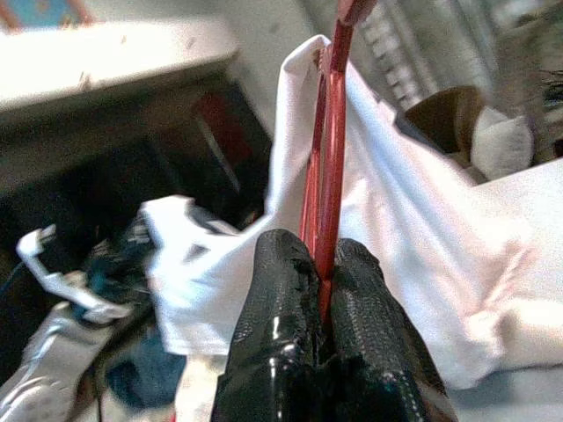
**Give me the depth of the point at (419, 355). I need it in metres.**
approx. 0.059 metres

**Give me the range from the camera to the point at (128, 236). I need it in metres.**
approx. 0.376 metres

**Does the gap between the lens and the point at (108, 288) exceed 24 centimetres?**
yep

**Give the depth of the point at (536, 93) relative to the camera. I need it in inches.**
approx. 38.4 inches

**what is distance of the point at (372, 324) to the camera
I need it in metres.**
approx. 0.062 metres

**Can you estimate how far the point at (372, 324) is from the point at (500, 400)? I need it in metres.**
approx. 0.283 metres

